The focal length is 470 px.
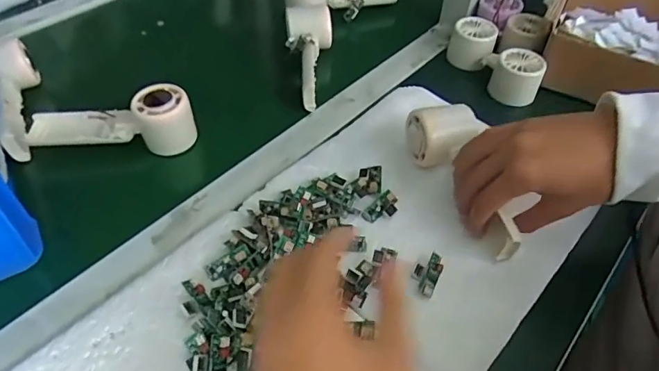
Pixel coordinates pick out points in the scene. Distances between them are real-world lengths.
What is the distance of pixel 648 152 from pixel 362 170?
23.1 cm

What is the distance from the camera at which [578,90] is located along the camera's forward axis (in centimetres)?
55.7

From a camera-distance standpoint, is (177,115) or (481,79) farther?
(481,79)

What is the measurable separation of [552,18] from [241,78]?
57.6cm

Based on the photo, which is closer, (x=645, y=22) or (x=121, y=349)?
(x=121, y=349)

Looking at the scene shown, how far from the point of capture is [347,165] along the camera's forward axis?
0.48 m

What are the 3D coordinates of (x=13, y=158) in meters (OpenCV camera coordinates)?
(-0.321, -0.027, 0.481)

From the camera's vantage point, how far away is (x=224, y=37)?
2.989 feet

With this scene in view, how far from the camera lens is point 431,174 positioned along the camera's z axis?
1.496 feet

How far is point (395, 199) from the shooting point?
0.44 metres

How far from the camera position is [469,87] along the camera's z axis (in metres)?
0.58

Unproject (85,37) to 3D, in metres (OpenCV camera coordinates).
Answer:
(-0.441, -0.267, 0.858)

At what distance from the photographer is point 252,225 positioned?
1.383ft

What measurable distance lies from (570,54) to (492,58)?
8.7 cm

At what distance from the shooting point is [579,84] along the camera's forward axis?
549 mm

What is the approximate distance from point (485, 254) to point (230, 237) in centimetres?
22.1

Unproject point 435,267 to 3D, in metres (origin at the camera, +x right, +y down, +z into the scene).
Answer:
(0.089, 0.068, 0.394)

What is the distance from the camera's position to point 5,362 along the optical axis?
0.35 meters

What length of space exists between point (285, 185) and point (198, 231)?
0.09m

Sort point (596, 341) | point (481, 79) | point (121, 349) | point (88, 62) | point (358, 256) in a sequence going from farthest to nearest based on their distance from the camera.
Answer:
point (88, 62)
point (481, 79)
point (596, 341)
point (358, 256)
point (121, 349)

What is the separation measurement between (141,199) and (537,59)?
47.9cm

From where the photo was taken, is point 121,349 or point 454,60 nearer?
point 121,349

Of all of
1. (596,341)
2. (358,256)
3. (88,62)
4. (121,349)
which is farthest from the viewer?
(88,62)
